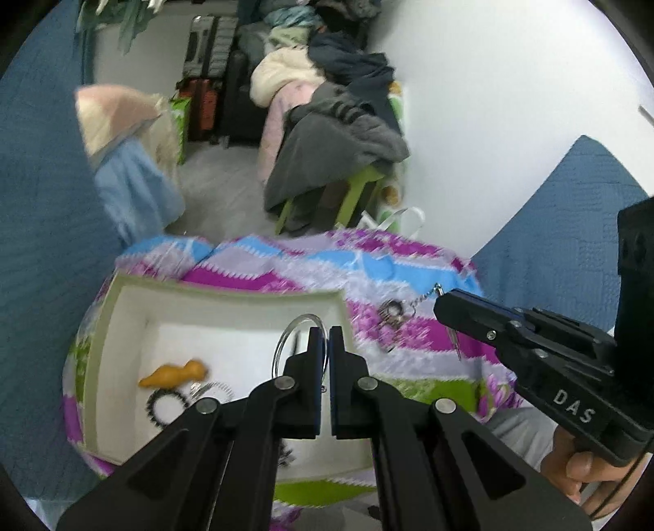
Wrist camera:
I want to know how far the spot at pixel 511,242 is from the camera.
roughly 452 millimetres
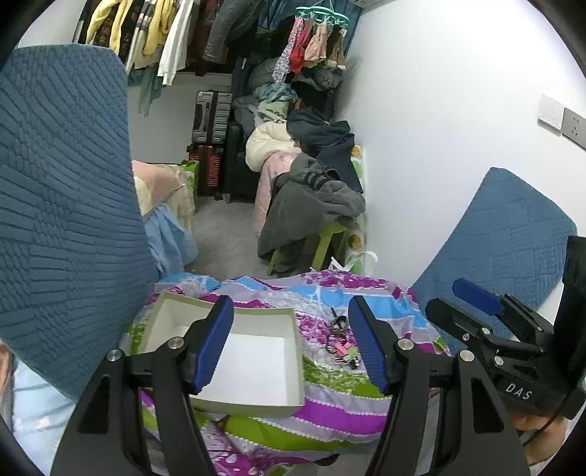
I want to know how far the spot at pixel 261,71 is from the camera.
roughly 1281 millimetres
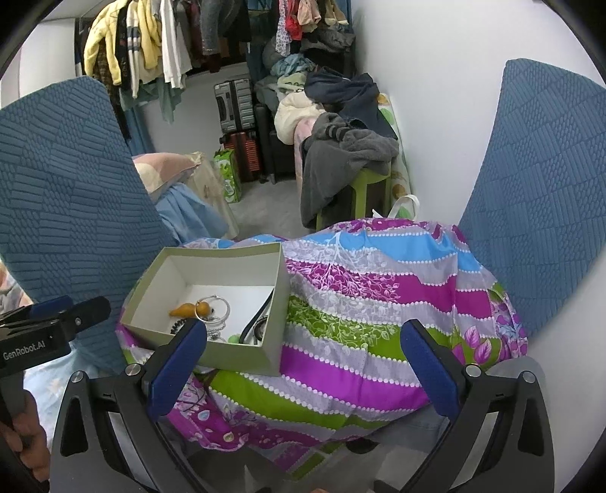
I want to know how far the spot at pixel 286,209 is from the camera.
roughly 1435 millimetres
